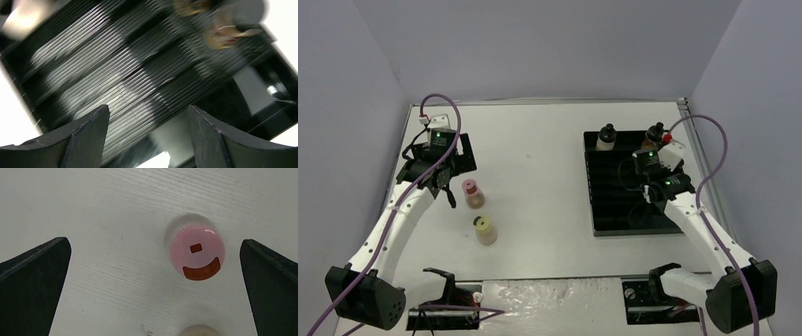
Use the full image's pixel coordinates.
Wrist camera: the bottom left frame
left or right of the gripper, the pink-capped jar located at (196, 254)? right
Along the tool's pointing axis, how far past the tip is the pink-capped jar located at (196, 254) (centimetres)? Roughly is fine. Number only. 4
